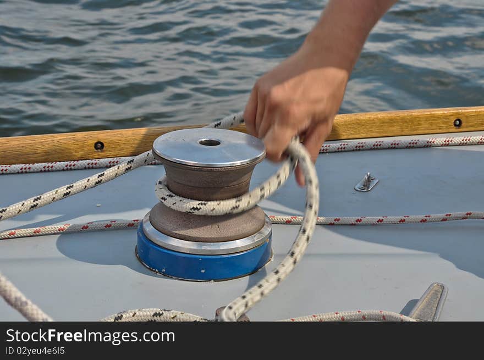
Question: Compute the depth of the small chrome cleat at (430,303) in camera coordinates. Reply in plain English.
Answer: The small chrome cleat at (430,303) is at a depth of 79.9 cm.

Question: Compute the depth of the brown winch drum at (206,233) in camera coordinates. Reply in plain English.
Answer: The brown winch drum at (206,233) is at a depth of 83.1 cm.

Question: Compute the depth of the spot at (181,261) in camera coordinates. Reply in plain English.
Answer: The spot at (181,261) is at a depth of 83.4 cm.

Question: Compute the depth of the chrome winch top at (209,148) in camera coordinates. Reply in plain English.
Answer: The chrome winch top at (209,148) is at a depth of 82.2 cm.

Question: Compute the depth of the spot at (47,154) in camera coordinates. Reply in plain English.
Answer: The spot at (47,154) is at a depth of 110.2 cm.

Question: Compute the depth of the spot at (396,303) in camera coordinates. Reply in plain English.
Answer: The spot at (396,303) is at a depth of 81.2 cm.

